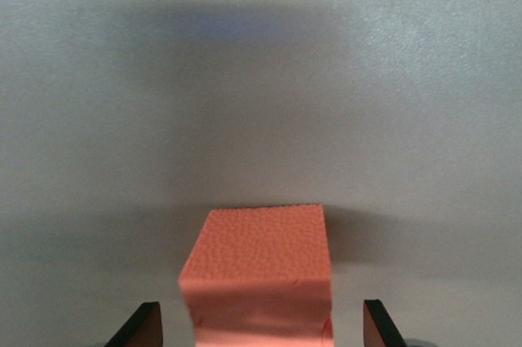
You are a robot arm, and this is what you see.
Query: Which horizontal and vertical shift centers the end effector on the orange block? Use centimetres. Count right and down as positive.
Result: [0, -3]
